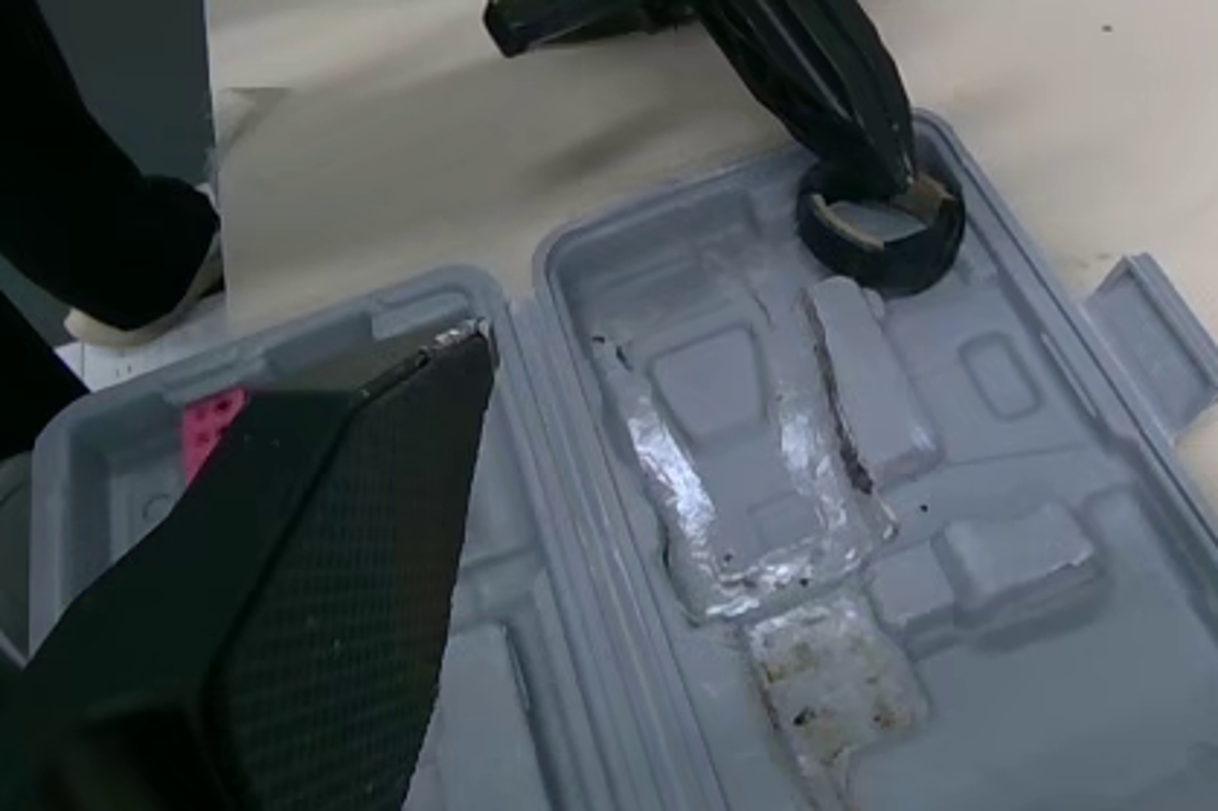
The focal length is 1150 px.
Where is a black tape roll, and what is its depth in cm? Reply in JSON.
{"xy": [905, 263], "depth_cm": 29.0}
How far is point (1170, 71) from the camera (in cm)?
34.3
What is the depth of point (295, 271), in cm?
33.1
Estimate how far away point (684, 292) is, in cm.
30.4
